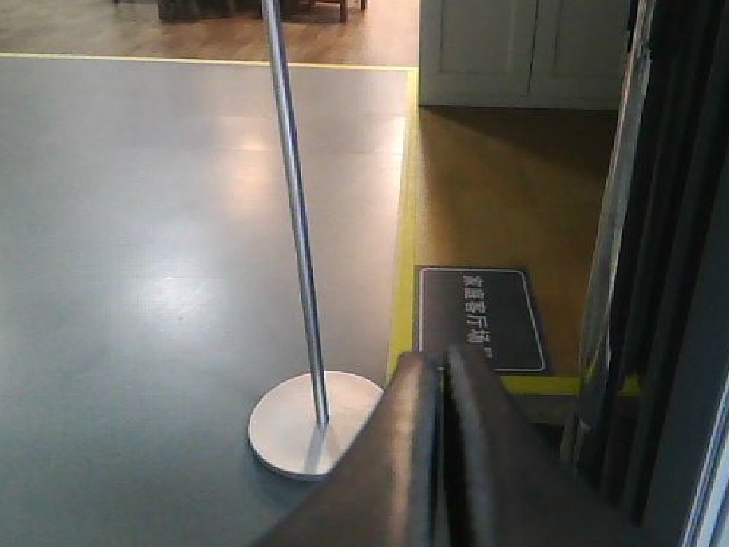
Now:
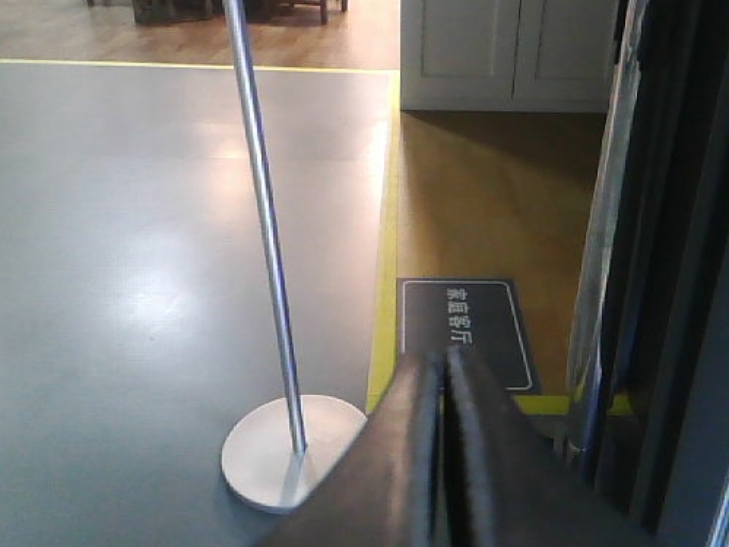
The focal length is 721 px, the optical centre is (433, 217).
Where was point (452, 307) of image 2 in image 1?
[468, 293]
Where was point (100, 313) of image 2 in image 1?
[130, 294]
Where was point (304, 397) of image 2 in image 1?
[328, 373]
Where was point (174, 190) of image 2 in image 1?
[199, 180]
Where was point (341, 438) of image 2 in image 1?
[361, 411]
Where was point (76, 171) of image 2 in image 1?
[105, 161]
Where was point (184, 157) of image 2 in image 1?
[209, 148]
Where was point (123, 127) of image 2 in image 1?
[149, 120]
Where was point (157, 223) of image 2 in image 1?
[183, 210]
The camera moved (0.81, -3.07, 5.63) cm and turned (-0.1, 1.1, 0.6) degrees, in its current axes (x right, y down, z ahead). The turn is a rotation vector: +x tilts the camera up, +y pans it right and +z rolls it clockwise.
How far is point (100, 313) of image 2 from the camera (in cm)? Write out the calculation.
Same point in image 1: (130, 294)
Lens distortion: small
Corrected for the turn = (130, 294) rotated by (0.1, -1.1, -0.6) degrees = (114, 297)
Disparity in y = 297 - 313 = -16 px
Pixels from centre = 297 - 217 = 80 px
Depth = (focal length · move down - pixels from centre · move ahead) / disparity = (721 · (-3.07) - 80 · 5.63) / (-16) = (-2213.47 - 450.4) / (-16) = -2663.87 / (-16) = 166.5 cm
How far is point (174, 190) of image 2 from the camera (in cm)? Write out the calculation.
Same point in image 1: (199, 180)
Lens distortion: small
Corrected for the turn = (199, 180) rotated by (0.1, -1.1, -0.6) degrees = (183, 181)
Disparity in x = 183 - 174 = 9 px, too small to triangulate
Depth by eye ≈ 223.3 cm
